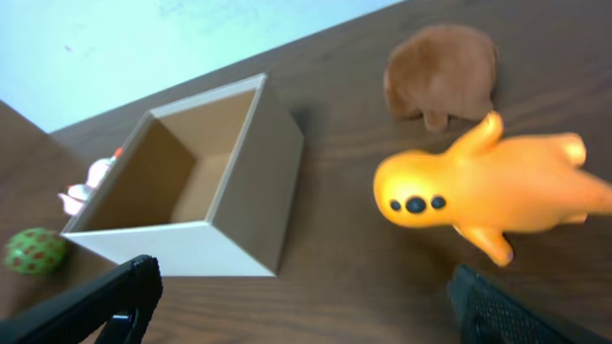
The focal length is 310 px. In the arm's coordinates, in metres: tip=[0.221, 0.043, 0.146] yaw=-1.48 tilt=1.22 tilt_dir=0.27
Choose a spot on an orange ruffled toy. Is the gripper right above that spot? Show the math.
Orange ruffled toy: at (498, 186)
Going straight down, the gripper lands: below the picture
Offset right in the picture ≈ 0.085 m
Offset up in the picture ≈ 0.087 m
Picture right, in the arm's axes = (cos(yaw), sin(yaw)) = (cos(-1.48), sin(-1.48)) = (0.091, -0.996)
Picture up, in the arm's axes = (-sin(yaw), cos(yaw)) = (0.996, 0.091)
Move = offset right * picture right + offset up * picture up = 0.085 * (0.091, -0.996) + 0.087 * (0.996, 0.091) = (0.094, -0.077) m
New position = tip + move = (0.221, 0.043) + (0.094, -0.077) = (0.315, -0.034) m
Length of the move = sqrt(0.094^2 + (-0.077)^2) = 0.122 m
Lined up (within 0.02 m)? 0.122 >= 0.02, so no
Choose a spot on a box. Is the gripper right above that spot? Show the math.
Box: at (187, 205)
Going straight down, the gripper lands: below the picture
Offset right in the picture ≈ -0.244 m
Offset up in the picture ≈ 0.205 m
Picture right, in the arm's axes = (cos(yaw), sin(yaw)) = (cos(-1.48), sin(-1.48)) = (0.091, -0.996)
Picture up, in the arm's axes = (-sin(yaw), cos(yaw)) = (0.996, 0.091)
Move = offset right * picture right + offset up * picture up = -0.244 * (0.091, -0.996) + 0.205 * (0.996, 0.091) = (0.182, 0.262) m
New position = tip + move = (0.221, 0.043) + (0.182, 0.262) = (0.403, 0.305) m
Length of the move = sqrt(0.182^2 + 0.262^2) = 0.319 m
Lined up (within 0.02 m)? 0.319 >= 0.02, so no
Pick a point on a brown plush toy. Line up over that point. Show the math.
Brown plush toy: at (441, 73)
Going straight down, the gripper lands: below the picture
Offset right in the picture ≈ 0.087 m
Offset up in the picture ≈ 0.213 m
Picture right, in the arm's axes = (cos(yaw), sin(yaw)) = (cos(-1.48), sin(-1.48)) = (0.091, -0.996)
Picture up, in the arm's axes = (-sin(yaw), cos(yaw)) = (0.996, 0.091)
Move = offset right * picture right + offset up * picture up = 0.087 * (0.091, -0.996) + 0.213 * (0.996, 0.091) = (0.220, -0.067) m
New position = tip + move = (0.221, 0.043) + (0.220, -0.067) = (0.441, -0.024) m
Length of the move = sqrt(0.220^2 + (-0.067)^2) = 0.230 m
Already lined up (within 0.02 m)? 0.230 >= 0.02, so no
